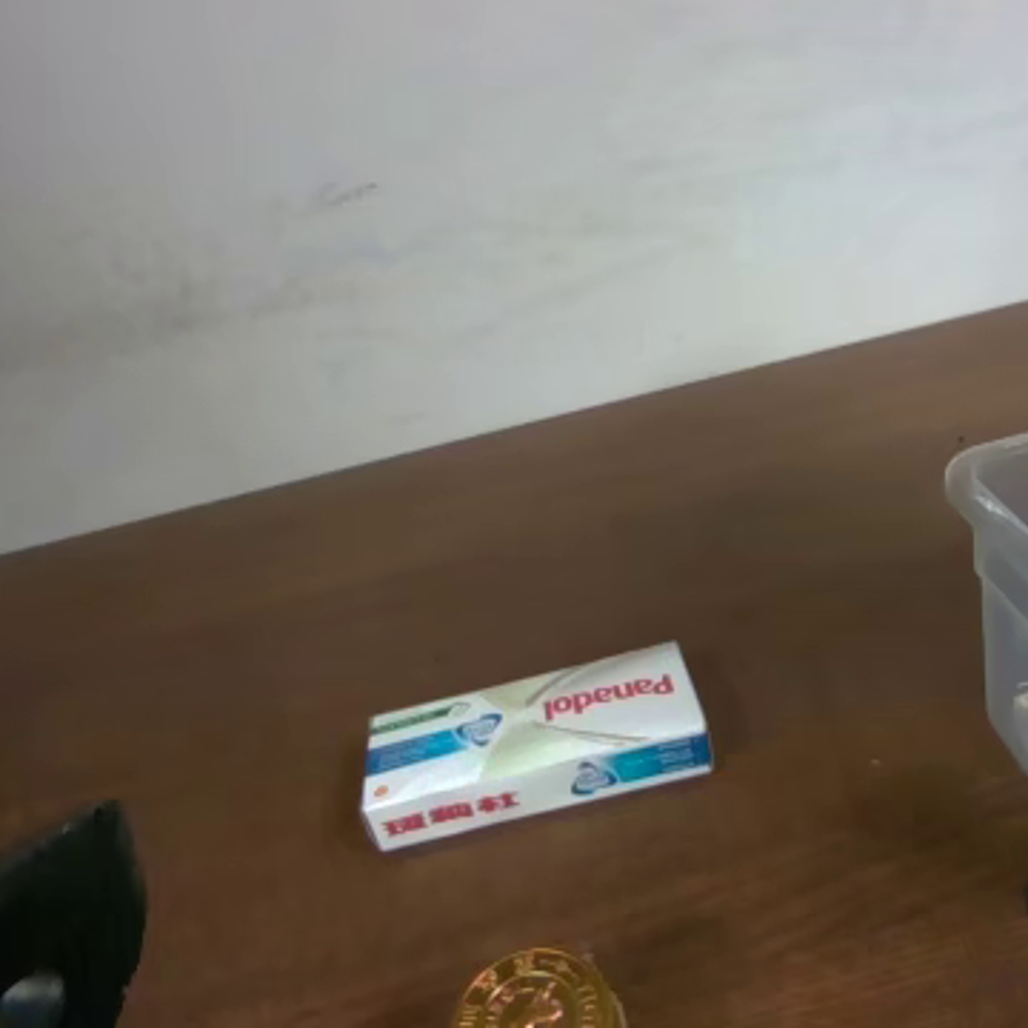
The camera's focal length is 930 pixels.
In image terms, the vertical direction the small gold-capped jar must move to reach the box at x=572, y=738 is up.
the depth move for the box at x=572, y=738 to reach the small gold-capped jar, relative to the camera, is closer
